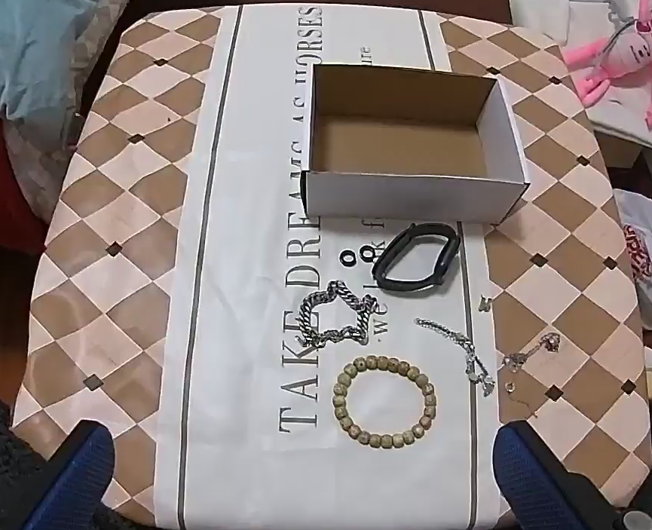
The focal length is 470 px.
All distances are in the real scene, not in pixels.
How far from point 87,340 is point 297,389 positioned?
0.18 meters

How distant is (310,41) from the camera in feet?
1.62

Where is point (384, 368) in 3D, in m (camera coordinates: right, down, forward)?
(0.046, 0.080, 0.352)

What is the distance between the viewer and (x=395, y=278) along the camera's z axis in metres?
0.38

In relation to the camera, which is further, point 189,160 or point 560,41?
point 560,41

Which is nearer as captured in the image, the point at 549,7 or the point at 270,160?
the point at 270,160

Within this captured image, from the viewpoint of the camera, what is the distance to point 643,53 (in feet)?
2.44

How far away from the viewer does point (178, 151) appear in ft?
1.41

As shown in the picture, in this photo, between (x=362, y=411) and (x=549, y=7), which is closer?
(x=362, y=411)

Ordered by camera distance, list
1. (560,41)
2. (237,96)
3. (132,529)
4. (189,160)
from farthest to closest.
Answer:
1. (560,41)
2. (237,96)
3. (189,160)
4. (132,529)

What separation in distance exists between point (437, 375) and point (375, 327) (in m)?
0.06

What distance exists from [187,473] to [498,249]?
0.33 metres

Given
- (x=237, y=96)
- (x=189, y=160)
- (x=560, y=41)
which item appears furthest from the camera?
(x=560, y=41)

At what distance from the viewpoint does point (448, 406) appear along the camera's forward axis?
1.131 ft

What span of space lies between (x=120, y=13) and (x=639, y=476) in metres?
0.89

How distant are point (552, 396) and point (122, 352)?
1.191 ft

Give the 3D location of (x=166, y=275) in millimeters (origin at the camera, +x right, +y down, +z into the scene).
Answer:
(-135, 8, 378)

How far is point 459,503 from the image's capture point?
0.32m

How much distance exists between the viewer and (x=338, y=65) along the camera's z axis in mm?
386

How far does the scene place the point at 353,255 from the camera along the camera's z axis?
15.36 inches

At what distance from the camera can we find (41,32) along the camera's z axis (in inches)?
15.56

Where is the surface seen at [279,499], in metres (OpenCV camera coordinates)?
(-0.033, 0.175, 0.313)

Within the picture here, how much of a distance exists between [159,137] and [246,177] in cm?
10.7
